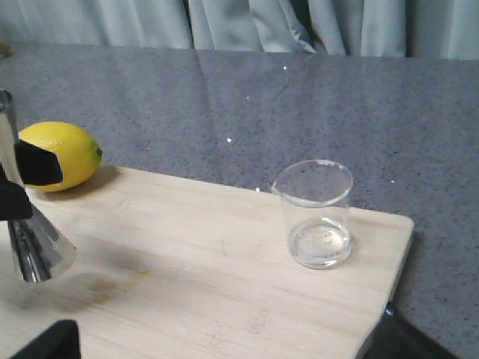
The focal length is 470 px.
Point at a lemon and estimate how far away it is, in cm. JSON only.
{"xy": [74, 145], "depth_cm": 42.5}
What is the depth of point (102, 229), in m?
0.406
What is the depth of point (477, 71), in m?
0.543
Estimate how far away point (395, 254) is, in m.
0.328
